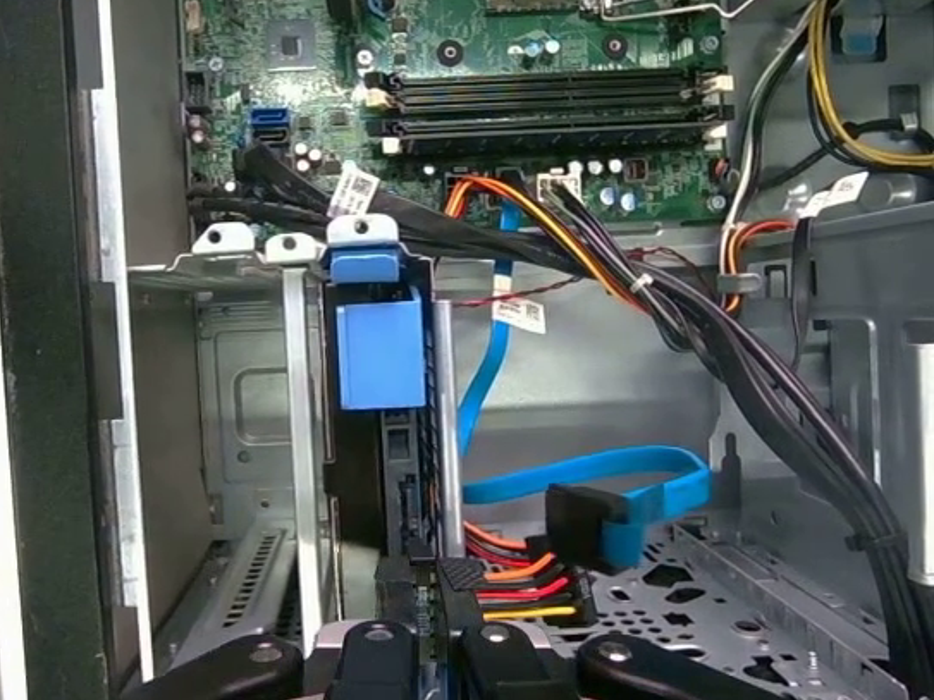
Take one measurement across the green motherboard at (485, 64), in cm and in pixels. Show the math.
Actual size ≈ 24.5 cm
Opposite edges: (183, 64), (721, 64)
Apparent size = 721 - 183 = 538 px
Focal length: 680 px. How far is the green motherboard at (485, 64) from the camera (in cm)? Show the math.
Depth = focal length * actual size / apparent size = 680 * 24.5 / 538 = 31.0 cm
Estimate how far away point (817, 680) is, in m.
0.203
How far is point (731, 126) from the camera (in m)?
0.316
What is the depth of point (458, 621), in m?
0.123
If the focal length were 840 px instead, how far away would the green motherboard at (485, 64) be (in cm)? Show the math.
Depth = focal length * actual size / apparent size = 840 * 24.5 / 538 = 38.3 cm
